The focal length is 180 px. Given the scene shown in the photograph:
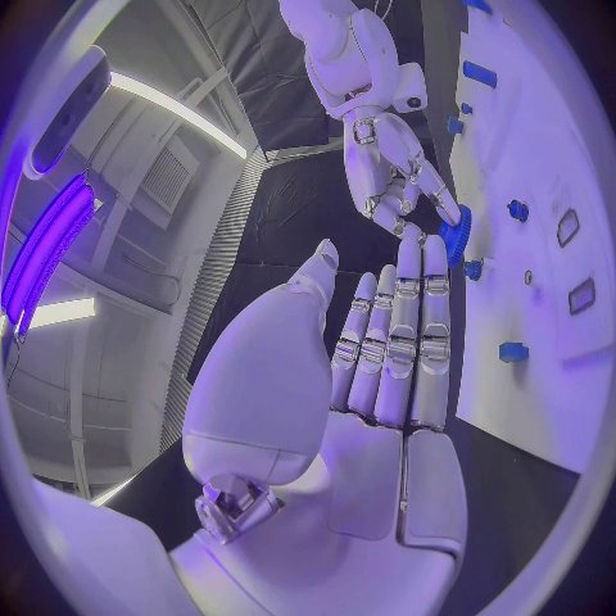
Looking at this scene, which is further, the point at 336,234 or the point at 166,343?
the point at 166,343

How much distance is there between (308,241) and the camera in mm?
930

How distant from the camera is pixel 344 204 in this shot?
88.6cm

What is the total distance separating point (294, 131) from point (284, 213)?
575mm

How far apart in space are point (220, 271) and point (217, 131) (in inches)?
46.73

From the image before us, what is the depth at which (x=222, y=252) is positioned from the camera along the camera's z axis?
1.37 m

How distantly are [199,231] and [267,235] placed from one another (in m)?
1.19

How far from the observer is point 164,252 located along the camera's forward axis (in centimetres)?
183.2

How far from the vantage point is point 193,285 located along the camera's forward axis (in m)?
1.50

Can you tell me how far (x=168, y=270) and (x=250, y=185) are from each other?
1.39 metres

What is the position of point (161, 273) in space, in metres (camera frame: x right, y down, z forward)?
(-2.006, -0.383, 1.824)

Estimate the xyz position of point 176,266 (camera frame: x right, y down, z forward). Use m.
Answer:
(-1.616, -0.419, 1.721)

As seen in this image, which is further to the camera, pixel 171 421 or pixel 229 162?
pixel 229 162

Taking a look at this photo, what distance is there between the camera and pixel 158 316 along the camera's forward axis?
1.70 metres

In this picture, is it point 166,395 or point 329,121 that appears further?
point 166,395

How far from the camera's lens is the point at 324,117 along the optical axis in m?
0.94

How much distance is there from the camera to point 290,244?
976 mm
